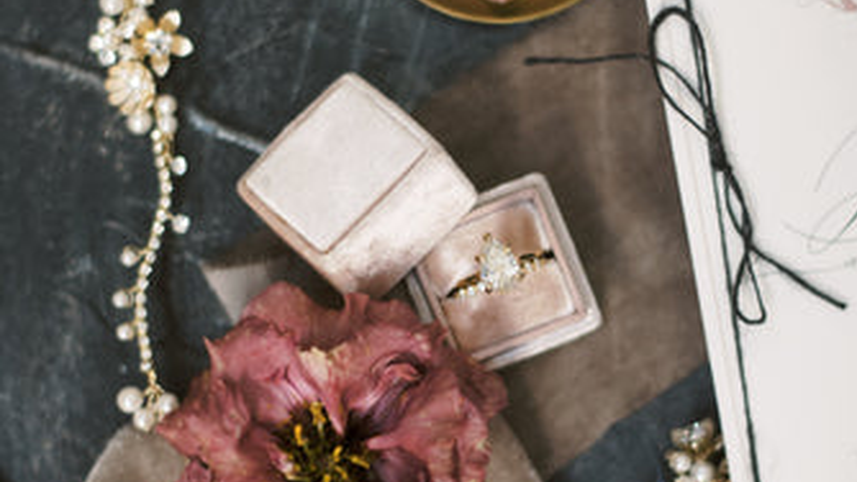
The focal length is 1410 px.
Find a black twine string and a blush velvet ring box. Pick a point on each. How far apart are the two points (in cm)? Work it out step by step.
Black twine string: pixel (727, 178), depth ≈ 31.4 cm
Blush velvet ring box: pixel (419, 226), depth ≈ 31.2 cm
Gap across the image ≈ 6.9 cm
Depth gap = 31.4 − 31.2 = 0.2 cm
Straight-line distance = √(gap across the image² + depth gap²) = √(6.9² + 0.2²) = 6.9 cm
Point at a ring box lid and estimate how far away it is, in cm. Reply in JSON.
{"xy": [357, 188], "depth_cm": 31.0}
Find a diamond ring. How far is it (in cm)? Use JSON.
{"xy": [499, 270], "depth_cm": 31.1}
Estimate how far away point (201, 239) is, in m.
0.343
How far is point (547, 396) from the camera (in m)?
0.344
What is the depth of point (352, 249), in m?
0.311
